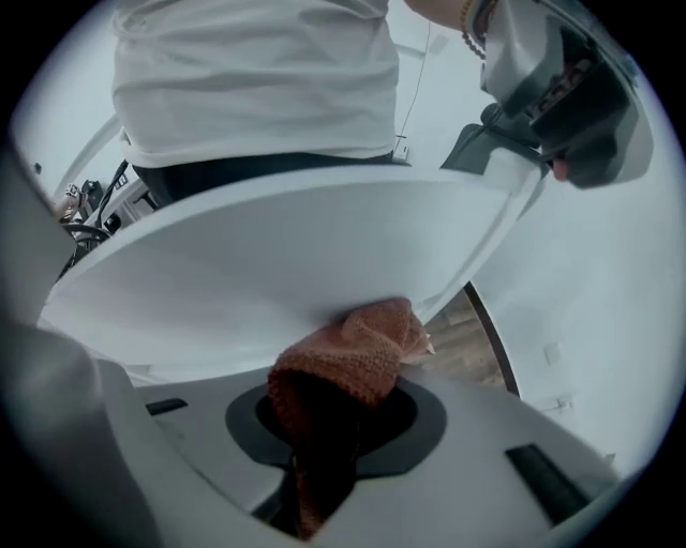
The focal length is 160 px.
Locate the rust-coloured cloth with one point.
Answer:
[360,360]

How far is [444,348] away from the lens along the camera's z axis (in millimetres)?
741

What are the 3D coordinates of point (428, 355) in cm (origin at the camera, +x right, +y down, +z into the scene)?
(43.3, 43.3, 72.4)

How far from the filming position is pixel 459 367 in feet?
2.246

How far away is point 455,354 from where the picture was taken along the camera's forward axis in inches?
28.41

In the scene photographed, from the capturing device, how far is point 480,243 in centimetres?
8.5

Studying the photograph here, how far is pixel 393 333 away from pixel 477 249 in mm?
78

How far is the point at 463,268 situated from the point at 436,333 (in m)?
0.871

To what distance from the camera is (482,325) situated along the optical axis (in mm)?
799

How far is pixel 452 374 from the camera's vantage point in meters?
0.669

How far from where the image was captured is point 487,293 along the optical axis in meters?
0.784

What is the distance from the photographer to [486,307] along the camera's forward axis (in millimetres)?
785

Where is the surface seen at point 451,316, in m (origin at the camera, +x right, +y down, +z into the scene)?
(0.635, 0.261, 0.834)

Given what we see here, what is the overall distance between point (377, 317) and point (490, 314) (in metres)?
1.105
